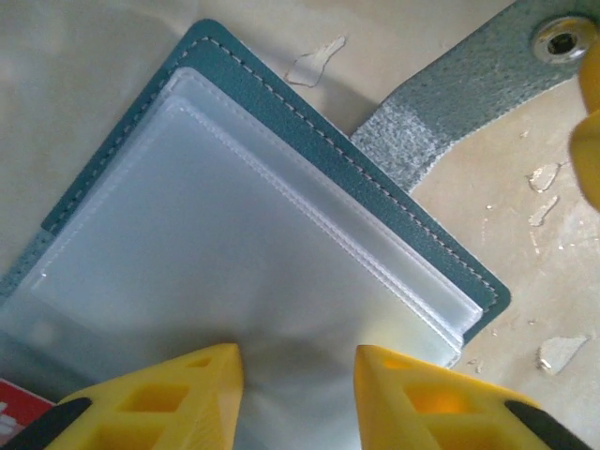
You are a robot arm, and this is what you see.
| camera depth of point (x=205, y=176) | 0.09 metres |
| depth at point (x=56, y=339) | 0.09 metres |
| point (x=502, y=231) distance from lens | 0.10 metres |
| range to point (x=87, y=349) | 0.09 metres |
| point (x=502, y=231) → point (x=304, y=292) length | 0.06 metres |
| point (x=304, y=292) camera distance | 0.10 metres |
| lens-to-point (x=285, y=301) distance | 0.10 metres |
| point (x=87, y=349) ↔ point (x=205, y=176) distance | 0.05 metres |
